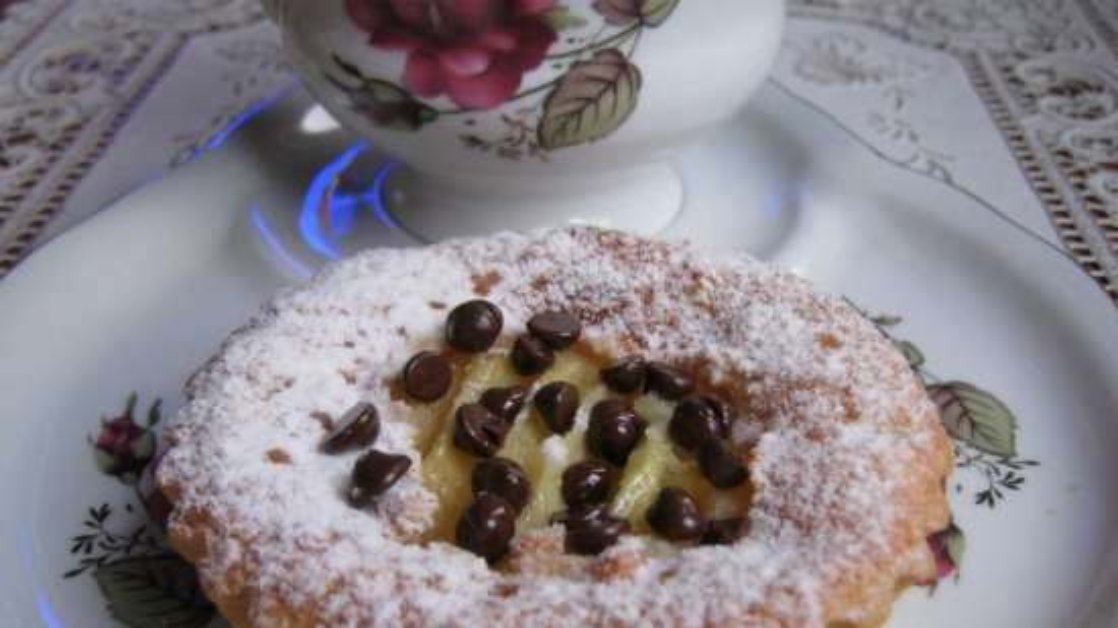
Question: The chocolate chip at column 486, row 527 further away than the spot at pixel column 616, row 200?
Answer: no

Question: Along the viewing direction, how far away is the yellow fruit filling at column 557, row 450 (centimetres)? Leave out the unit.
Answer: 21.3

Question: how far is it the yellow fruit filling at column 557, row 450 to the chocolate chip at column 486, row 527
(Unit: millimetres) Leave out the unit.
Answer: 18

